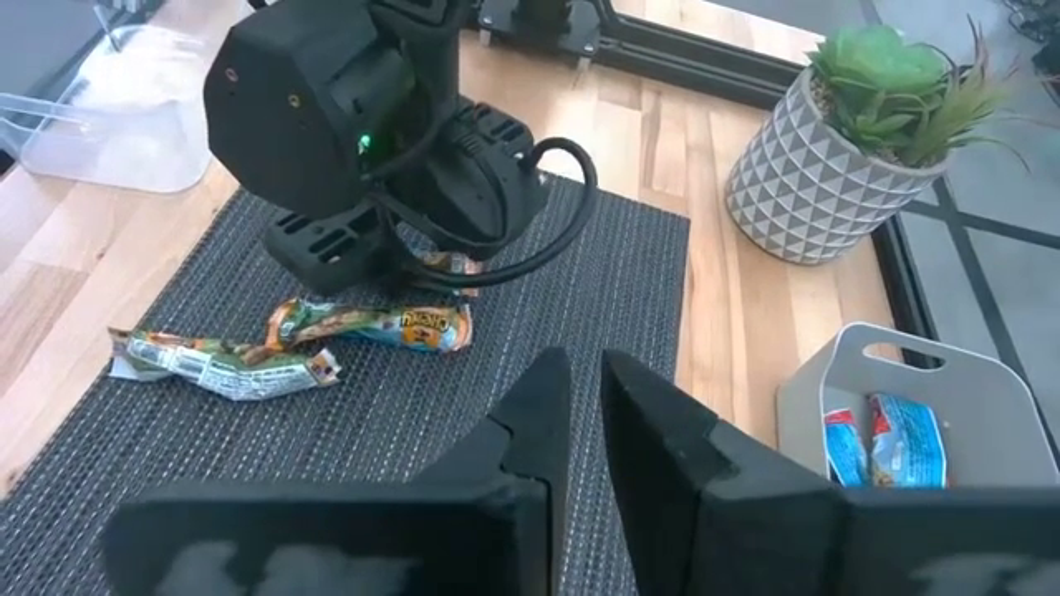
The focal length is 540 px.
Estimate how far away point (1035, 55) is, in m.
2.769
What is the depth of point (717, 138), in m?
0.556
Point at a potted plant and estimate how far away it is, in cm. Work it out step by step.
Location: (885, 106)
Opposite edges: (810, 54), (912, 199)
Apparent size = √((912 - 810)² + (199 - 54)²) = 177 px
Physical size ≈ 13.6 cm
Depth = focal length × physical size / apparent size = 540 × 13.6 / 177 = 41.5 cm
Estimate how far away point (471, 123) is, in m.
0.269
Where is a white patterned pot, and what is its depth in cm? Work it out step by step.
Location: (812, 192)
Opposite edges: (753, 137), (879, 223)
Apparent size = √((879 - 753)² + (223 - 137)²) = 153 px
Physical size ≈ 12.1 cm
Depth = focal length × physical size / apparent size = 540 × 12.1 / 153 = 42.7 cm
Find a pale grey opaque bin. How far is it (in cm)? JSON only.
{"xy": [978, 396], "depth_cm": 37.5}
